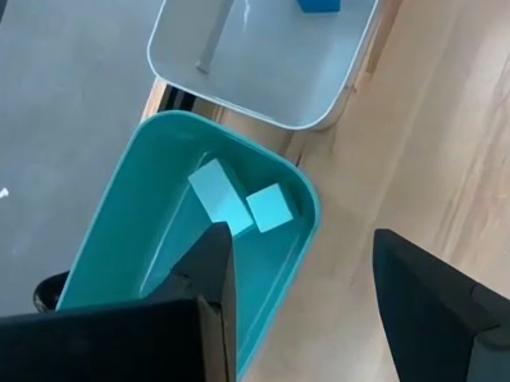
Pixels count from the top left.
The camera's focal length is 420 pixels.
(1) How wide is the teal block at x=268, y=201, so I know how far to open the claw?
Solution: My estimate is 3.0 cm.
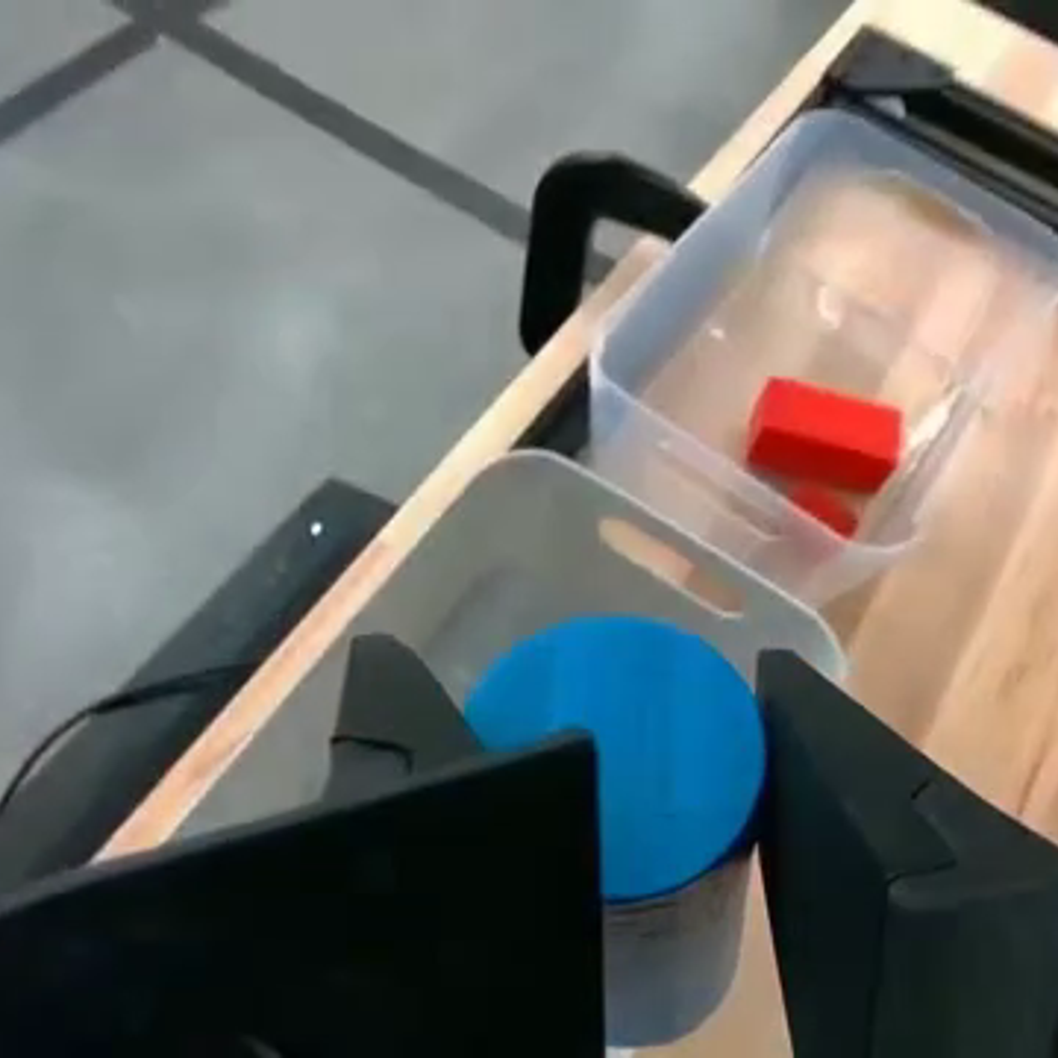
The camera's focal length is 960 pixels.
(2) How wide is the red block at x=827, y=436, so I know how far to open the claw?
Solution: My estimate is 3.9 cm.
